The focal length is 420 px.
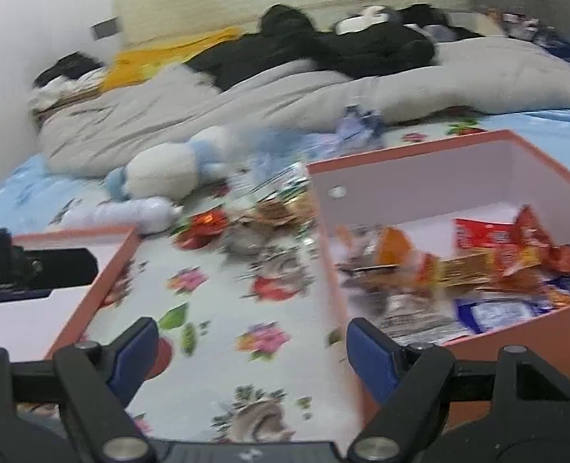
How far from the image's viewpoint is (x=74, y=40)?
2082 mm

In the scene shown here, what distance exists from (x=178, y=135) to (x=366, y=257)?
0.553 meters

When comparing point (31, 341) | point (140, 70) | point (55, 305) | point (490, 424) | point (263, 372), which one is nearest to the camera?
point (490, 424)

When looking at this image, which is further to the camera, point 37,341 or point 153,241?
point 153,241

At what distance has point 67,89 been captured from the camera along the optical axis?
185.6 cm

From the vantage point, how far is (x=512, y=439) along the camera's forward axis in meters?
0.055

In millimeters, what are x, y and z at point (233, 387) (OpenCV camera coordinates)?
(-51, 159, 414)

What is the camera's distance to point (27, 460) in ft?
0.152

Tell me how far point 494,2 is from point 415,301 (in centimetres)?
214.1

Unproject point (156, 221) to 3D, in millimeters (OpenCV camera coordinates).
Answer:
(-211, -16, 680)

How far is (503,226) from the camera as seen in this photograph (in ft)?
1.741

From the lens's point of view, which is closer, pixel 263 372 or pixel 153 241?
pixel 263 372

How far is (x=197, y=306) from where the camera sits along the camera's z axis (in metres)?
0.534

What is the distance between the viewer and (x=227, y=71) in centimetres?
117.7

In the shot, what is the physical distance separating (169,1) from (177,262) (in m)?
1.814

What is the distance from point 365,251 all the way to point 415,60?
28.28 inches

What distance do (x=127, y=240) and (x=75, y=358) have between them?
0.606 m

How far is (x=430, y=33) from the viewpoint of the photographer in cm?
132.9

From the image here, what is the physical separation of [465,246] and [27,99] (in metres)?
2.147

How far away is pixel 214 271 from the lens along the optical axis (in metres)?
0.593

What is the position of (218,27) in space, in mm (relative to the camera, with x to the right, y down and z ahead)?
(-324, -1028, 1967)

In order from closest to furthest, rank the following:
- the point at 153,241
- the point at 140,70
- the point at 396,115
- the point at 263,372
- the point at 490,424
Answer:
the point at 490,424, the point at 263,372, the point at 153,241, the point at 396,115, the point at 140,70
